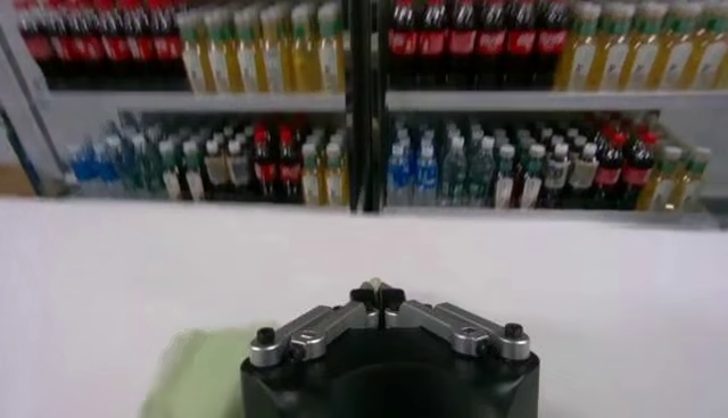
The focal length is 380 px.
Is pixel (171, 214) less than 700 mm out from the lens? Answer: yes
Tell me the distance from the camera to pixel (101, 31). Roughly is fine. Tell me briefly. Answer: The range from the camera to pixel (101, 31) is 971 mm.
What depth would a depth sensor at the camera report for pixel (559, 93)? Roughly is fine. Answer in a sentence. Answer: The distance between the camera and pixel (559, 93) comes out to 920 mm.
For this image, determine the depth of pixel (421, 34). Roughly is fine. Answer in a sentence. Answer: The estimated depth of pixel (421, 34) from the camera is 920 mm.
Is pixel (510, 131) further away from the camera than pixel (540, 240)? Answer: yes
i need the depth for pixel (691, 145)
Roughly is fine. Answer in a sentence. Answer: Seen from the camera, pixel (691, 145) lies at a depth of 1002 mm.
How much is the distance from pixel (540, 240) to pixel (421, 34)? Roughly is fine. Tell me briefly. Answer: The straight-line distance between pixel (540, 240) and pixel (421, 34) is 775 mm.
